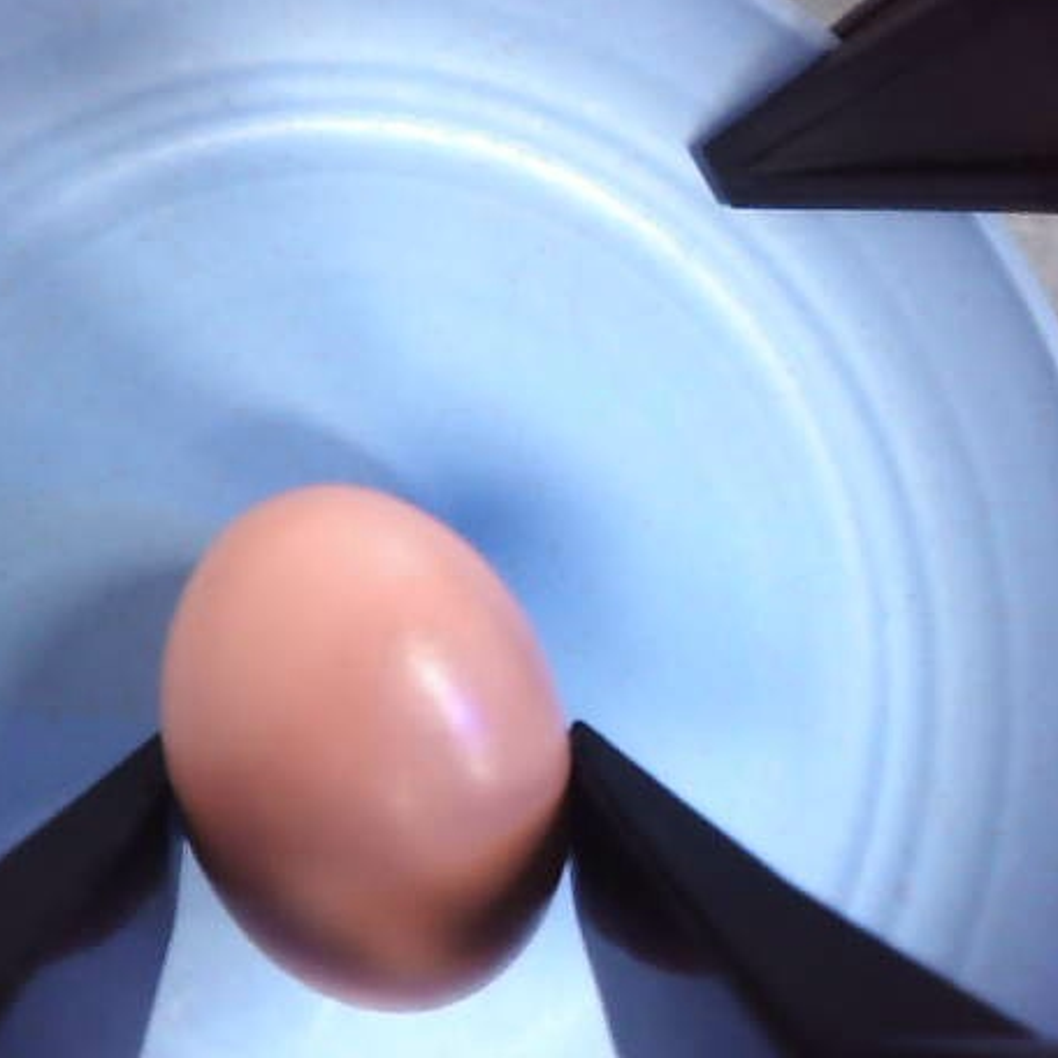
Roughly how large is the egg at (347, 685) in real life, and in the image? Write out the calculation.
True size ≈ 5.4 cm
Edges: (286, 495), (448, 999)
Size in the image = √((448 - 286)² + (999 - 495)²) = 529 px
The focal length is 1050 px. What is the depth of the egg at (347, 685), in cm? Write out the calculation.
Depth = focal length × true size / size in the image = 1050 × 5.4 / 529 = 10.7 cm
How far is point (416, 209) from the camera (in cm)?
14.7
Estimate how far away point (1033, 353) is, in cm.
14.6
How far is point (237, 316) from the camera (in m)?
0.142
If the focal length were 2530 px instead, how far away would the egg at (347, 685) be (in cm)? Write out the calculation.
Depth = focal length × true size / size in the image = 2530 × 5.4 / 529 = 25.8 cm
